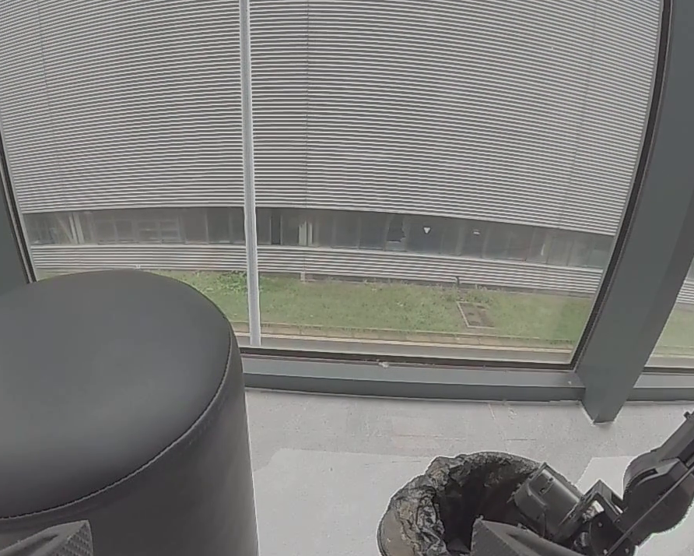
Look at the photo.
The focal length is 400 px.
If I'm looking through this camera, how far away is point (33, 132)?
70.6 centimetres

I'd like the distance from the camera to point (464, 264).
88.1 centimetres

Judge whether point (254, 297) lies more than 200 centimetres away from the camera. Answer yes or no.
No

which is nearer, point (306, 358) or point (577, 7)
Point (577, 7)

